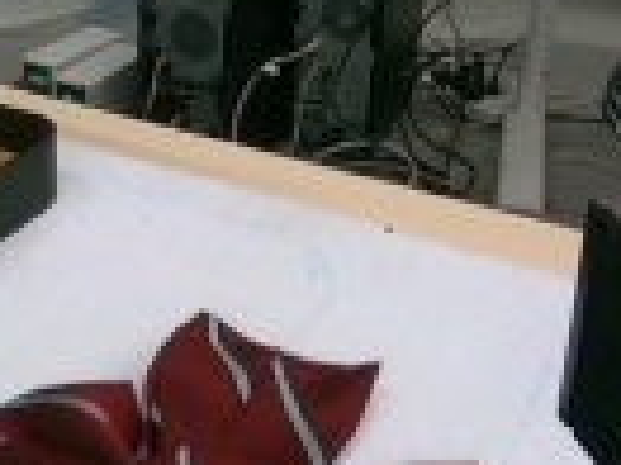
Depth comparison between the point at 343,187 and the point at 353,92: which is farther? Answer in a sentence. That's the point at 353,92.
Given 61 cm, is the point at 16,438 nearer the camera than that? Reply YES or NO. YES
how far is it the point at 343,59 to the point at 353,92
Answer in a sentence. The distance is about 6.0 cm.
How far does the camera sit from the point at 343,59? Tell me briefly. Depth: 180.1 cm.
